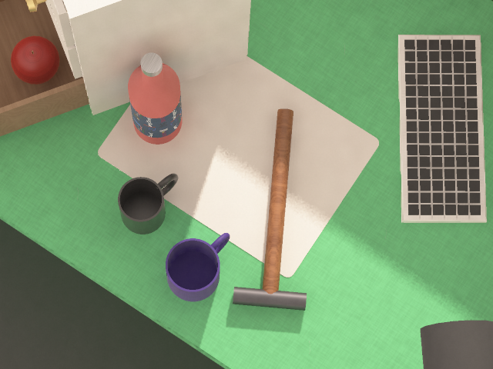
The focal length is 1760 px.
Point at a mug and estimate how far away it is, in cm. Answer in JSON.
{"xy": [194, 267], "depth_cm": 267.9}
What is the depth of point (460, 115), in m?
2.730
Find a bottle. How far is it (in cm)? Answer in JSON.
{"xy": [155, 101], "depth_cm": 252.6}
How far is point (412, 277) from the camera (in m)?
2.686
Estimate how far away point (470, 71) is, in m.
2.747
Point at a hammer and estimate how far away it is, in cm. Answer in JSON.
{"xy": [275, 229], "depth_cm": 267.2}
